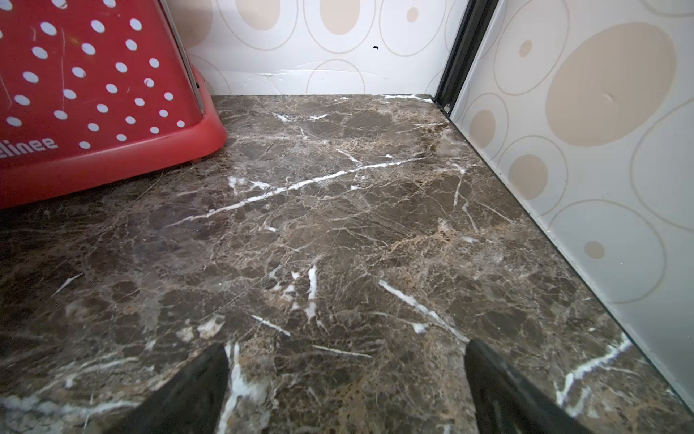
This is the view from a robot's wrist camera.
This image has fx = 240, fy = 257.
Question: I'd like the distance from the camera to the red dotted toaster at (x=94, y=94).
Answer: 194 mm

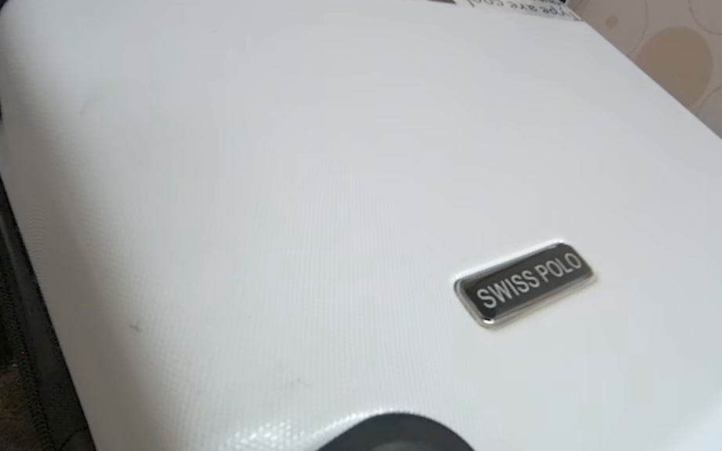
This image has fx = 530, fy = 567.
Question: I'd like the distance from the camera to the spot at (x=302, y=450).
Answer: 101 mm

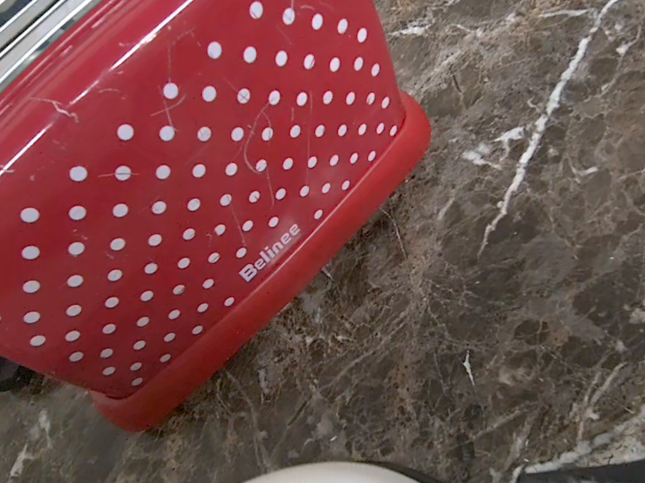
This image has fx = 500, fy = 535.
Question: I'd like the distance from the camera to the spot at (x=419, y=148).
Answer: 334 mm

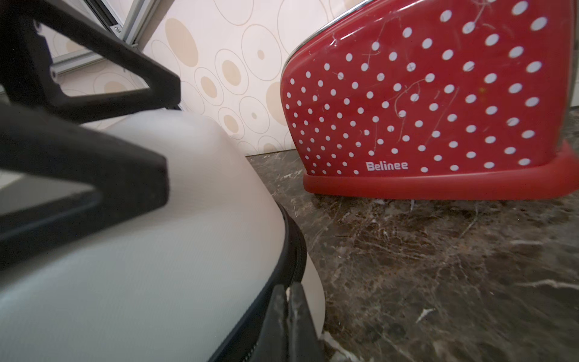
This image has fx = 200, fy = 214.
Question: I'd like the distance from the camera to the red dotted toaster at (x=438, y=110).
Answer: 174 mm

